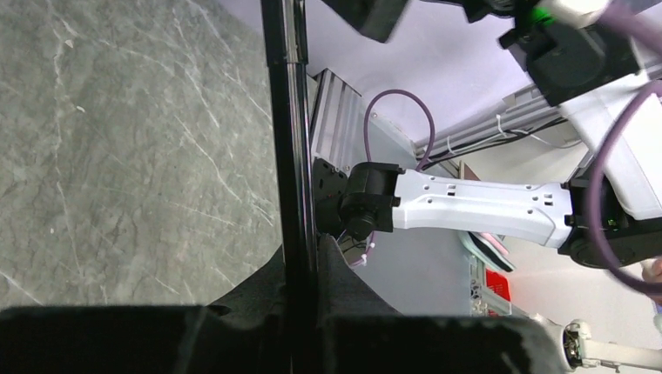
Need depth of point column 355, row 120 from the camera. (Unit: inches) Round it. ~28 inches
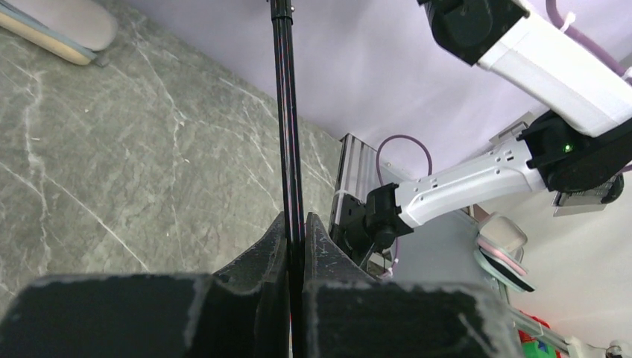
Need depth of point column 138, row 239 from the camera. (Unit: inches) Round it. ~16 inches
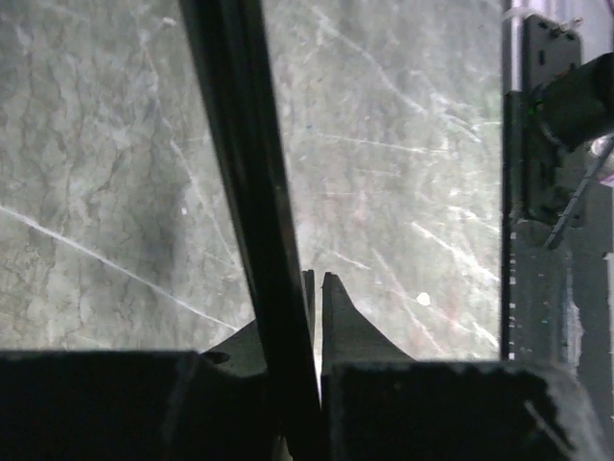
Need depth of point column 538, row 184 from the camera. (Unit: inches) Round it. ~14 inches
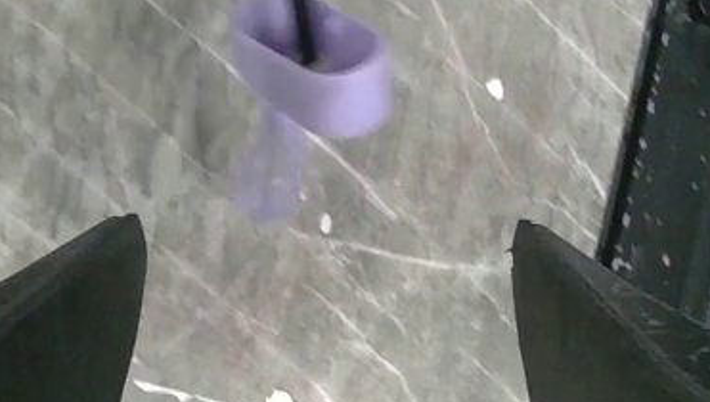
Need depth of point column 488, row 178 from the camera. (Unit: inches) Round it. ~15 inches
